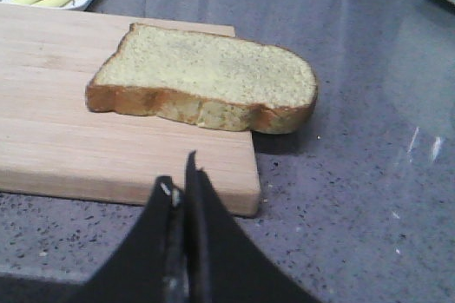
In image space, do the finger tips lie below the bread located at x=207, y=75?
Yes.

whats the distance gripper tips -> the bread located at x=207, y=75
0.168 m.

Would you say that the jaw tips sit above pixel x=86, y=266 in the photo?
Yes.

